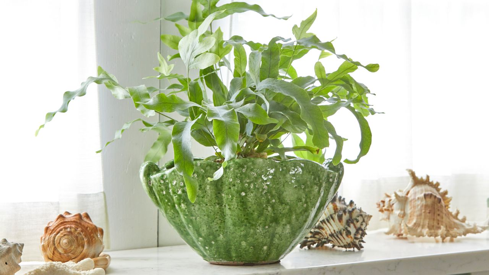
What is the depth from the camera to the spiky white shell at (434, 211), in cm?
227.7
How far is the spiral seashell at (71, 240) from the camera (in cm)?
196.1
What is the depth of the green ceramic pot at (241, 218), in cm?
194.6
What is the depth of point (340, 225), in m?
2.141
